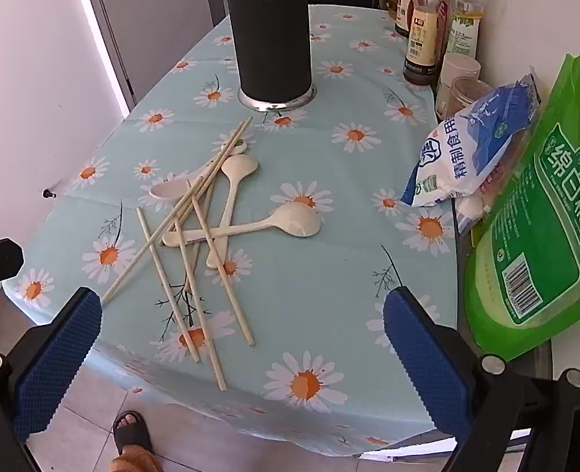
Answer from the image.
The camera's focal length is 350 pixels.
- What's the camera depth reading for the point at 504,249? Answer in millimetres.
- 230 mm
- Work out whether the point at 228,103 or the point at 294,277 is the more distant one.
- The point at 228,103
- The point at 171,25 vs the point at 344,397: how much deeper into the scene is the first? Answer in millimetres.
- 1165 mm
